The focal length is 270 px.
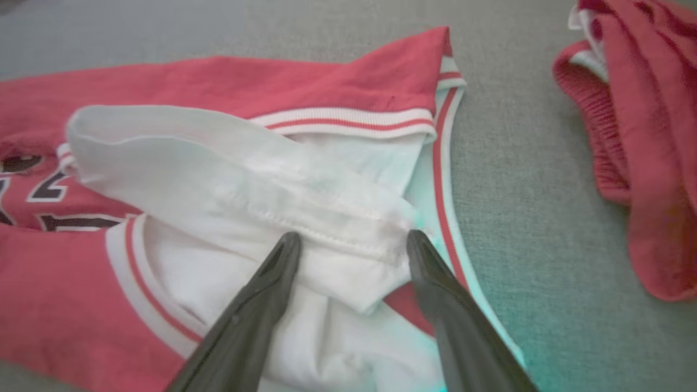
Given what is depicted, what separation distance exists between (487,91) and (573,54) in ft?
0.128

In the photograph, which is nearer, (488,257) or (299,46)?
(488,257)

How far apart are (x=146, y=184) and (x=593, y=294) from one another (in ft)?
0.581

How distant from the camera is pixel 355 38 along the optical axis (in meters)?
0.171

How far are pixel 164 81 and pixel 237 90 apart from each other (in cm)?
3.9

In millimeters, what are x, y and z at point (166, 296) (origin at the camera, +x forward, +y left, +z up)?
(87, 60, -26)

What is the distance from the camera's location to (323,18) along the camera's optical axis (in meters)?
0.188

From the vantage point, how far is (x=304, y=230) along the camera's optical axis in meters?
0.103

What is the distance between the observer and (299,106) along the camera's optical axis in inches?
4.71

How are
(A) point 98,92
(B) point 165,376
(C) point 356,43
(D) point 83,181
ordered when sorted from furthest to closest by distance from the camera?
(C) point 356,43
(A) point 98,92
(D) point 83,181
(B) point 165,376

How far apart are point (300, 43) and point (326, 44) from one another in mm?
18

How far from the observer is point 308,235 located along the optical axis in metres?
0.102

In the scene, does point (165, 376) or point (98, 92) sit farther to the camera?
point (98, 92)

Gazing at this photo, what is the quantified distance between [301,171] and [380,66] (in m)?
0.066

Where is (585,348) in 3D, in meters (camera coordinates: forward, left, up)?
(0.092, -0.084, -0.047)

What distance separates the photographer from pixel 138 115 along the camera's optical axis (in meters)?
0.102

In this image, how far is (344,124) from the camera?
0.382 feet

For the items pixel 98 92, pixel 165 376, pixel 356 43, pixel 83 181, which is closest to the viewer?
pixel 165 376

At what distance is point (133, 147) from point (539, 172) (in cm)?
16.9

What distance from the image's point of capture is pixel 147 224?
0.102 metres

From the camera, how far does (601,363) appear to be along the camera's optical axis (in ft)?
0.294

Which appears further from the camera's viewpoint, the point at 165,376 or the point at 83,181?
the point at 83,181

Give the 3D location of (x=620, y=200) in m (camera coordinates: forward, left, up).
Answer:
(0.103, -0.109, 0.007)
